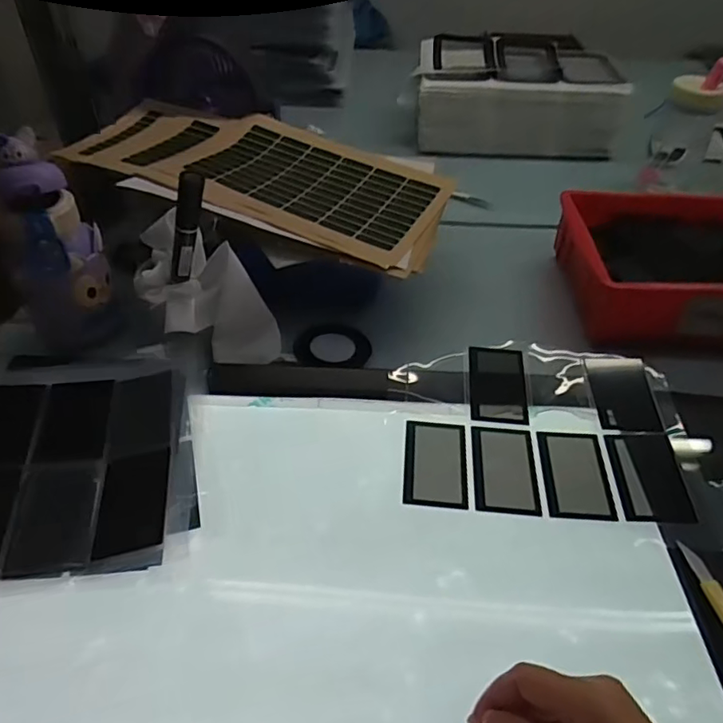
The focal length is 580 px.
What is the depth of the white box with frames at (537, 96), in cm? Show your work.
Edges: (416, 87), (633, 93)
Actual size ≈ 37.6 cm
Apparent size = √((633 - 416)² + (93 - 87)²) = 217 px
Distance from the camera = focal length · actual size / apparent size = 580 · 37.6 / 217 = 100.5 cm
